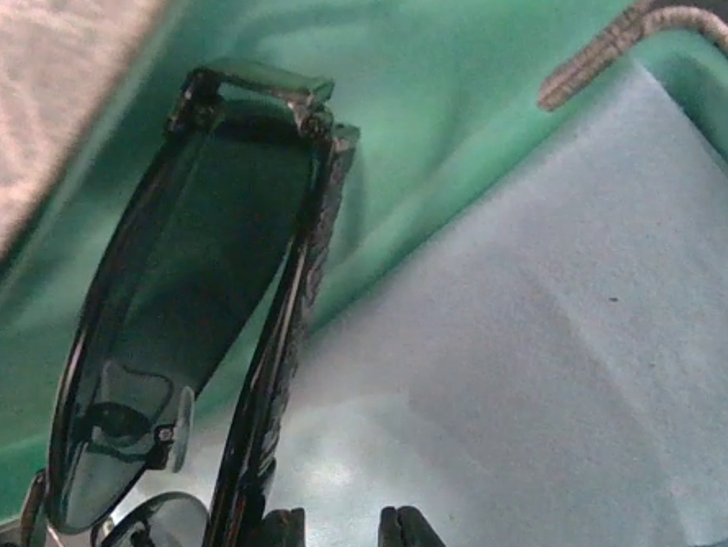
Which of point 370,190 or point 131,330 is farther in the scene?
point 370,190

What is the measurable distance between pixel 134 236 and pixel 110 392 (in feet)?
0.081

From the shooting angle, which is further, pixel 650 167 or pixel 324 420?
pixel 324 420

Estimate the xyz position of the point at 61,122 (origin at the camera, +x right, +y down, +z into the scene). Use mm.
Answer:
(-23, -11, 47)

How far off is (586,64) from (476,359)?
0.050 meters

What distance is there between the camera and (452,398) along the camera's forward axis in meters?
0.116

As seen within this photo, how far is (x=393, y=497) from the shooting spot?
12.1 centimetres

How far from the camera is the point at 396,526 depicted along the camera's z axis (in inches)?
3.16

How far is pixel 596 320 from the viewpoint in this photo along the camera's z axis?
0.102 metres

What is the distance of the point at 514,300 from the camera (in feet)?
0.362

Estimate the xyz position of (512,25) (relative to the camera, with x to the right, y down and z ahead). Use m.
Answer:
(0.018, -0.029, 0.079)

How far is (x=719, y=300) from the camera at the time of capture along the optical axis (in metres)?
0.092

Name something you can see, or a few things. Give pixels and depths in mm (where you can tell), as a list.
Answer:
- sunglasses [184,284]: 77 mm
- cloth [594,349]: 102 mm
- raised lid [462,56]

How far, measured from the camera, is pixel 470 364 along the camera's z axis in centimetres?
11.5

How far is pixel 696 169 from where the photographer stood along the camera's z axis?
0.308 ft

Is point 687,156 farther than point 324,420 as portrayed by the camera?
No
